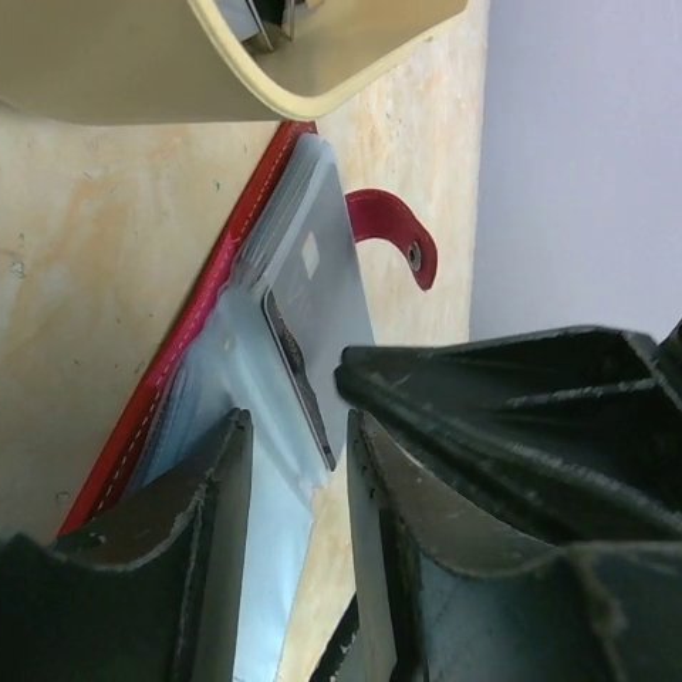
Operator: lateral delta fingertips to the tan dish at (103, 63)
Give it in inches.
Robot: 0.8 in left
